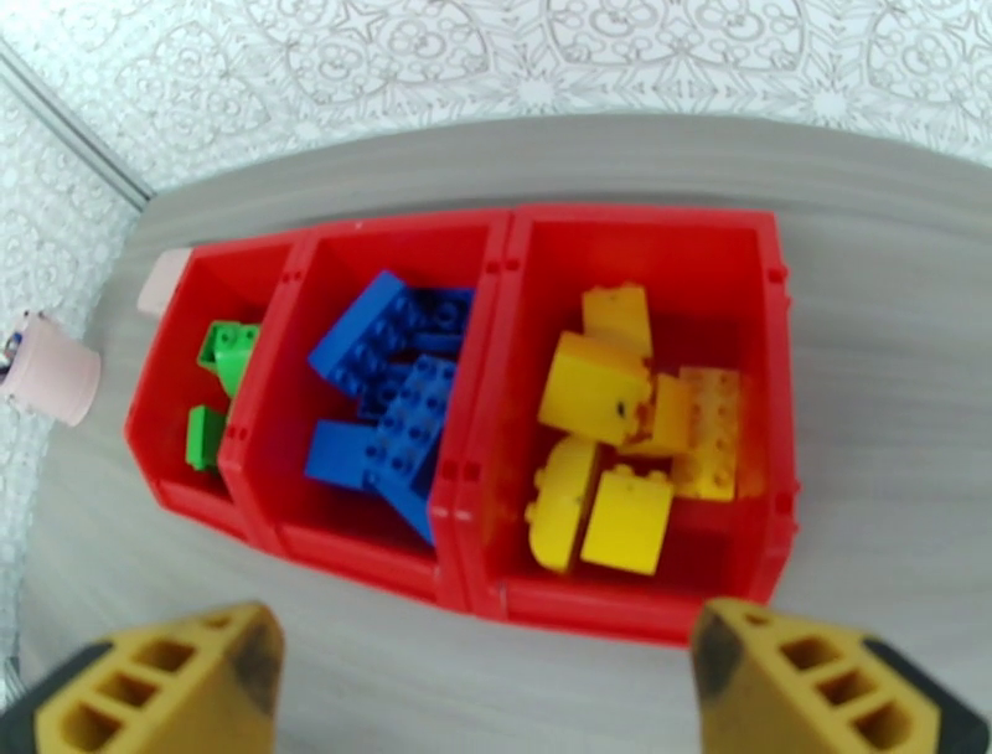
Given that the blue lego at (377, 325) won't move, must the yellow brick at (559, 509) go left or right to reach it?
left

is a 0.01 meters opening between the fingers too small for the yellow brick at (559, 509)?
yes

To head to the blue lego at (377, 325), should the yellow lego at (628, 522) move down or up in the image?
up

